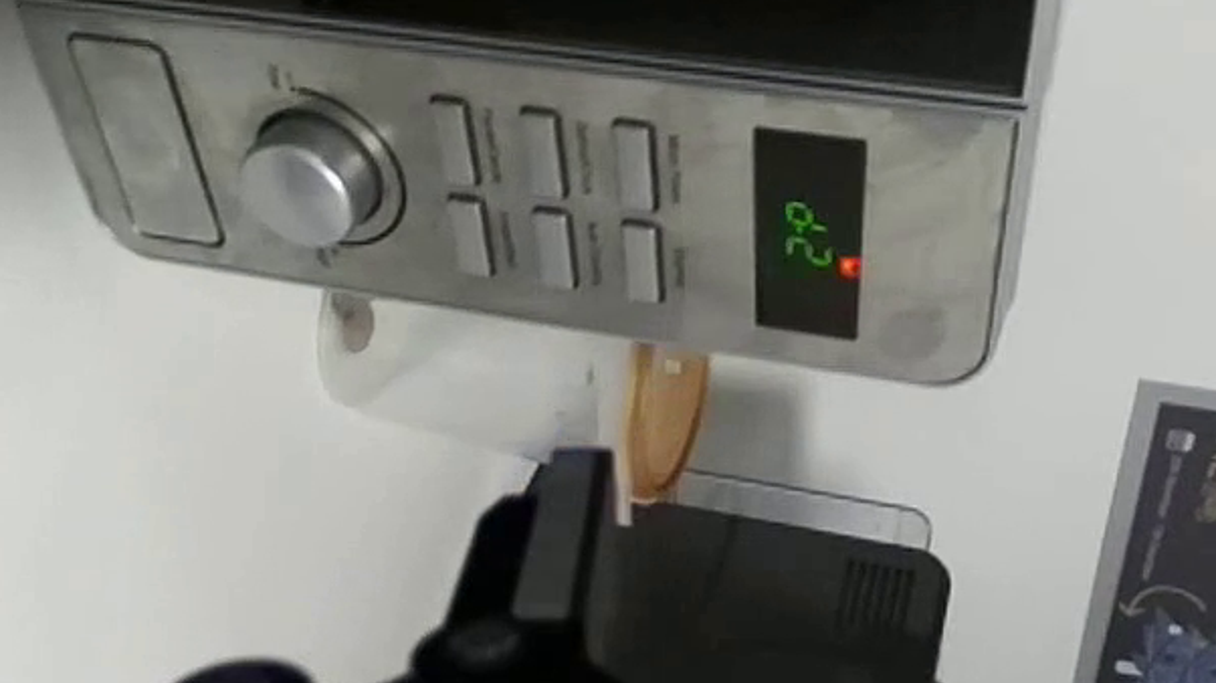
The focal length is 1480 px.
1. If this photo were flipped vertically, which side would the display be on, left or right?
Right.
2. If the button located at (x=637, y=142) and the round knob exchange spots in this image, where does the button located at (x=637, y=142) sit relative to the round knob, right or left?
Left.
